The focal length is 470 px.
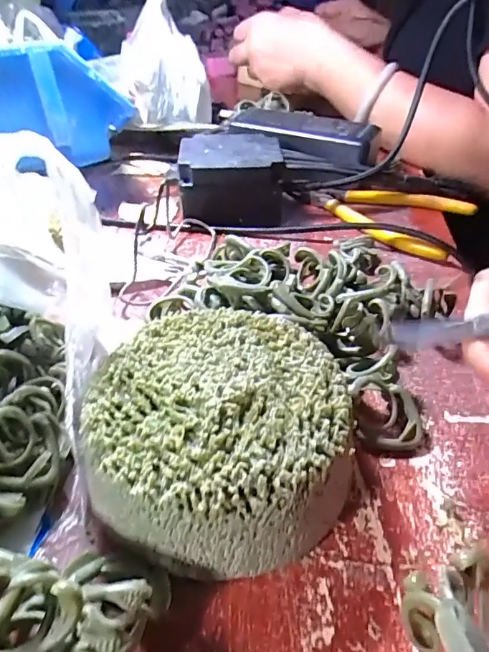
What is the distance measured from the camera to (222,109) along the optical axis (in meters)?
0.567

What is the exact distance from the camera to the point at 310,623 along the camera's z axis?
0.508ft

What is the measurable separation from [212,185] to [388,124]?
224mm

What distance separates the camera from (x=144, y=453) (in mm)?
156

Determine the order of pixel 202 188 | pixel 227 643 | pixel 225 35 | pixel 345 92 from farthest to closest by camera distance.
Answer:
pixel 225 35
pixel 345 92
pixel 202 188
pixel 227 643

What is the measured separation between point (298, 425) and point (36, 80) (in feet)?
1.012

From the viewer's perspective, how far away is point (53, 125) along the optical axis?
336 millimetres

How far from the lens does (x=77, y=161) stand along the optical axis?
0.363 m

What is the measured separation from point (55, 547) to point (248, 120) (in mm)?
371

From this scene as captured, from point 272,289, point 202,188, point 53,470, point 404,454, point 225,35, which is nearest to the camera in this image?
point 53,470

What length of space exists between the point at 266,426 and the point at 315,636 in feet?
0.225

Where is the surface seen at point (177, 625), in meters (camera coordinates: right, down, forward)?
(-0.022, 0.100, 0.155)

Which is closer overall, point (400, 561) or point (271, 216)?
point (400, 561)

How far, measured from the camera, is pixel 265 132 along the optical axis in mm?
399

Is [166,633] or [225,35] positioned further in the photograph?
[225,35]

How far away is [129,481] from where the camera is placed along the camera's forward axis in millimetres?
152

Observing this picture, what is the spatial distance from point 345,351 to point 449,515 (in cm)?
9.4

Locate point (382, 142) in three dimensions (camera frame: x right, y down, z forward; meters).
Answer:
(0.142, -0.190, 0.482)

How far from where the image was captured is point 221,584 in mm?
164

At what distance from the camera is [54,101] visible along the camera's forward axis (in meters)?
0.333

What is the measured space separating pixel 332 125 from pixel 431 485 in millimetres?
329

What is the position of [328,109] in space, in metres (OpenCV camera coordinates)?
(0.096, -0.246, 0.530)
